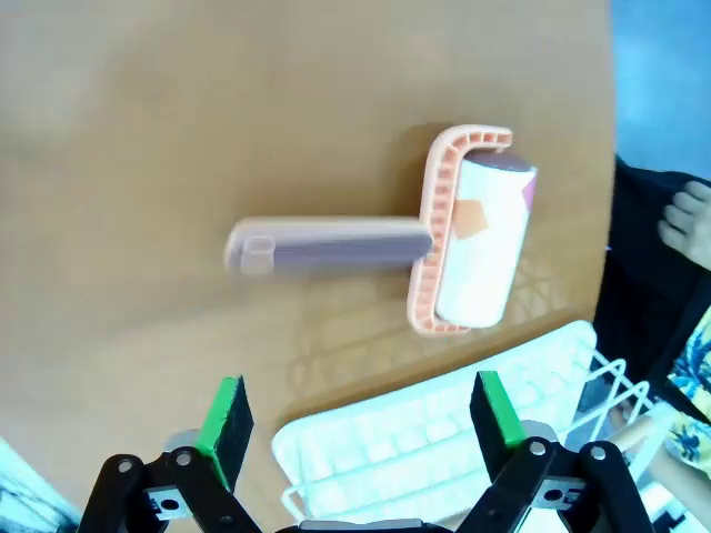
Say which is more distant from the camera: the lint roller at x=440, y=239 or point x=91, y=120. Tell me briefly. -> The lint roller at x=440, y=239 is farther.
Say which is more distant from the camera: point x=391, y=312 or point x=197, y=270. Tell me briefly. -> Point x=391, y=312 is farther.
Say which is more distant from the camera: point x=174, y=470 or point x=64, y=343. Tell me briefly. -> Point x=64, y=343 is farther.
